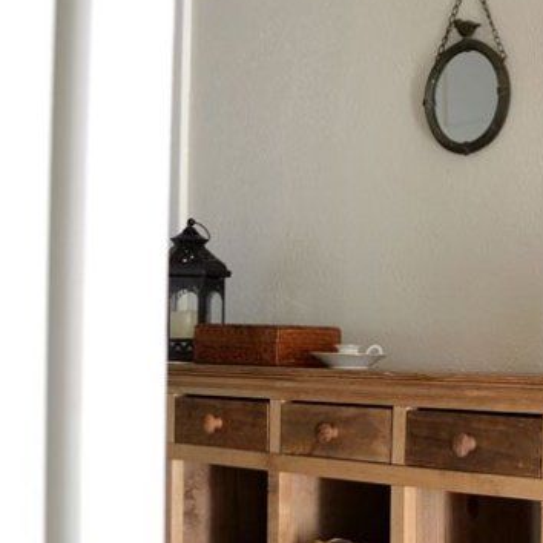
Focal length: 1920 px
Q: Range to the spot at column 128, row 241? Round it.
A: Approximately 1.2 metres.
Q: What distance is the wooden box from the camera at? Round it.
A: Approximately 2.6 metres.
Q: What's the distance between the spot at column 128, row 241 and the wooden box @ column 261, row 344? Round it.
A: Approximately 1.4 metres.
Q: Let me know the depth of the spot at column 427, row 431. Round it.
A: Approximately 2.3 metres.
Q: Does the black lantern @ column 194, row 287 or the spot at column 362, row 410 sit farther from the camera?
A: The black lantern @ column 194, row 287.
